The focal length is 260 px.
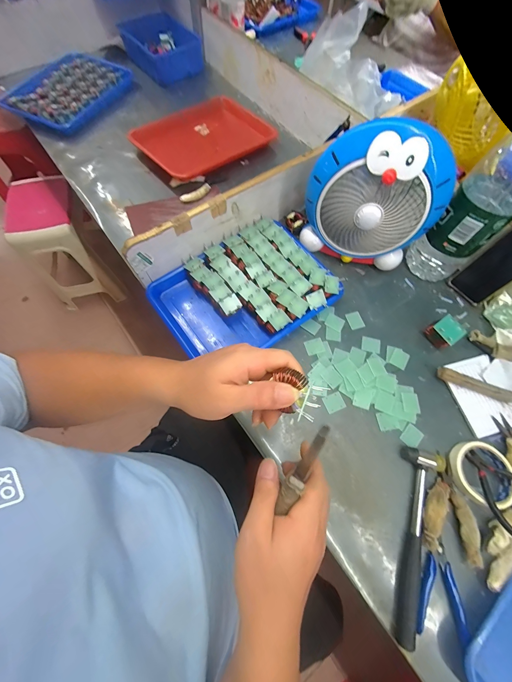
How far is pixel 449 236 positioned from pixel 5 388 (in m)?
0.693

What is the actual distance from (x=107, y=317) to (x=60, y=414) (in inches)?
49.89

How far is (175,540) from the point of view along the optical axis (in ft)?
0.965

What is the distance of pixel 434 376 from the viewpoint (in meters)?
0.495

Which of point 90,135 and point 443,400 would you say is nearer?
point 443,400

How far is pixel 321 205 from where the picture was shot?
0.486m

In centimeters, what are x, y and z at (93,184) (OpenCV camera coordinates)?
(-40.6, -39.1, 65.6)

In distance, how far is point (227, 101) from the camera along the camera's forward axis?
775mm

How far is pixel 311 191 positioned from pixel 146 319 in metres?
1.184

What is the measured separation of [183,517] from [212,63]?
129.3cm

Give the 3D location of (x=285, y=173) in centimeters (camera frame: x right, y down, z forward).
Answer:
(6.0, -34.0, 53.2)

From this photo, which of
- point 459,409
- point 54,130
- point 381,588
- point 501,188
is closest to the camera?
point 381,588

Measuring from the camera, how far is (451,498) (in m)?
0.408

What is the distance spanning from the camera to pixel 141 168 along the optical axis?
0.691 meters

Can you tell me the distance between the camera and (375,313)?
551mm

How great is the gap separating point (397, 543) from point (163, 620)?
33.7cm

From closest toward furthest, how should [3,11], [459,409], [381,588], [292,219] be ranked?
[381,588] < [459,409] < [292,219] < [3,11]

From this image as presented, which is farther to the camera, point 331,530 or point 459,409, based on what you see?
point 459,409

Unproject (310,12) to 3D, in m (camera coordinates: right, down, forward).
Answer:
(0.222, -1.339, 1.072)

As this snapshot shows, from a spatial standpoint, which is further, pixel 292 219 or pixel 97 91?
pixel 97 91

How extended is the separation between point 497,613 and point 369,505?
0.186 meters

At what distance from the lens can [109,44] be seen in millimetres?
990

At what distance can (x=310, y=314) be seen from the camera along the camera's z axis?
0.500 m
